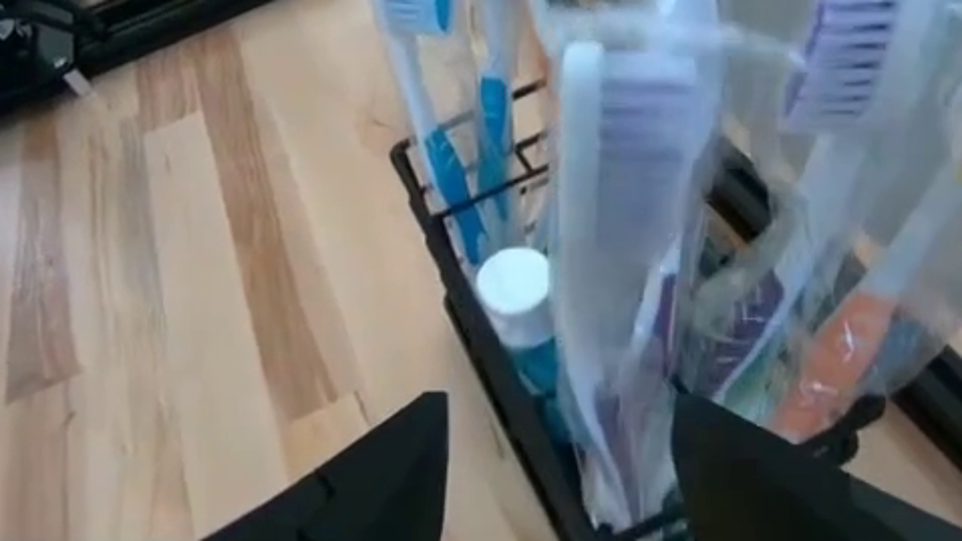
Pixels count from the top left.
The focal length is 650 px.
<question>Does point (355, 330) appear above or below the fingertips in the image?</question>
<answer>above</answer>
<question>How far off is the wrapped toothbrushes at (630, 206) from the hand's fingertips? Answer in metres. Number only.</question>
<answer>0.038</answer>
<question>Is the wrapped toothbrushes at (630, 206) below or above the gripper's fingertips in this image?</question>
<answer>above</answer>
